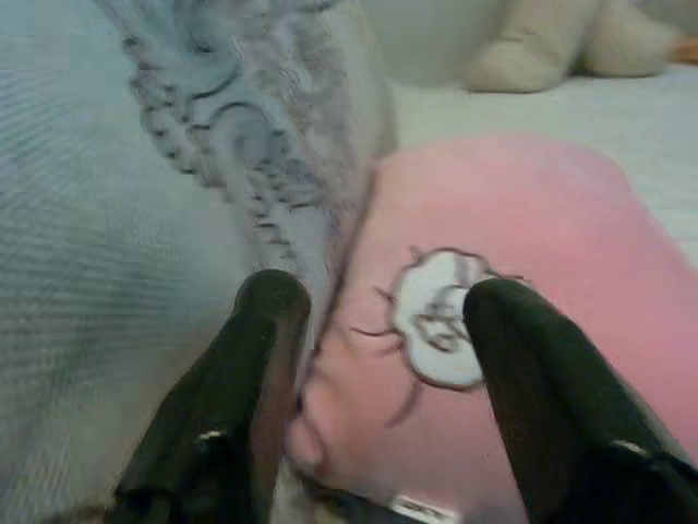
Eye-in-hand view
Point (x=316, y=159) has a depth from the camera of 9.5 inches.
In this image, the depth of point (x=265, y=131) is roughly 7.3 inches.
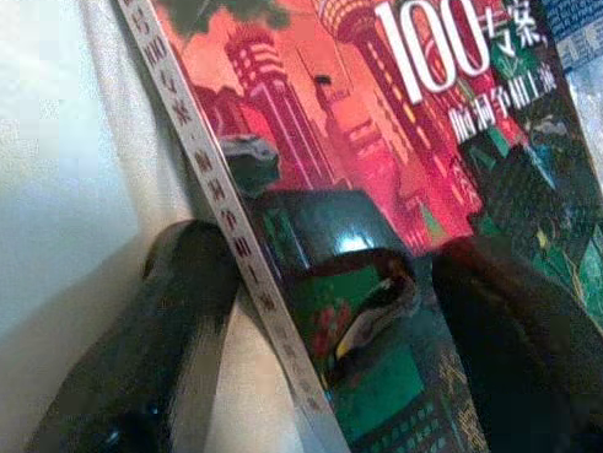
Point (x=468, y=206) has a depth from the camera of 5.2 inches.
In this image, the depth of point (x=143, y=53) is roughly 3.6 inches.
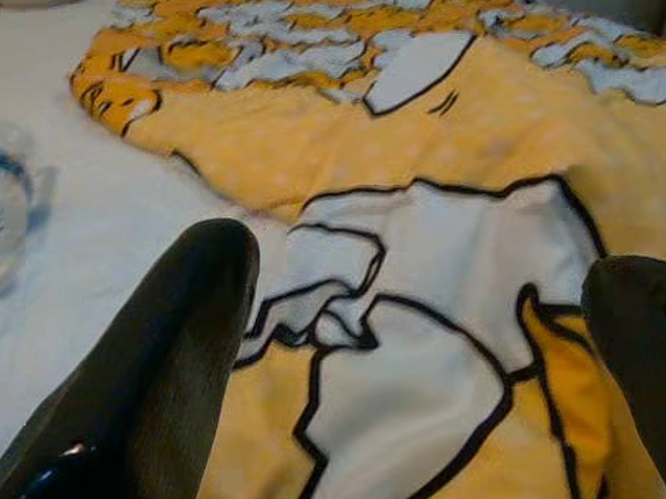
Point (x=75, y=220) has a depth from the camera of 15.8 inches.
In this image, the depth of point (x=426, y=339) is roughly 9.9 inches.
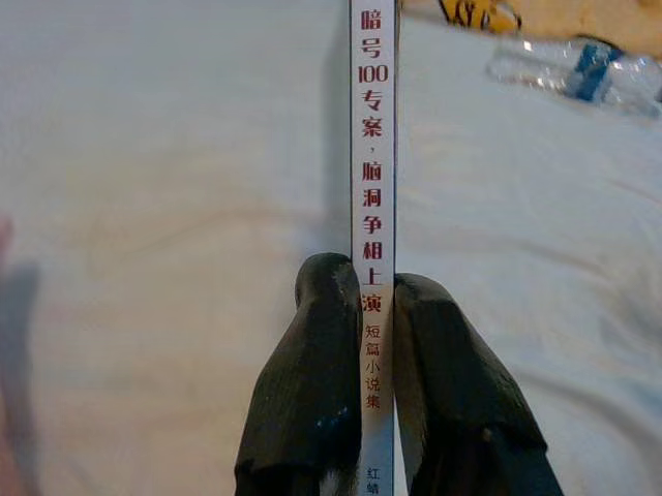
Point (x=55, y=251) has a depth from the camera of 12.0 inches.
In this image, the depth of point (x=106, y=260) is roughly 11.9 inches.
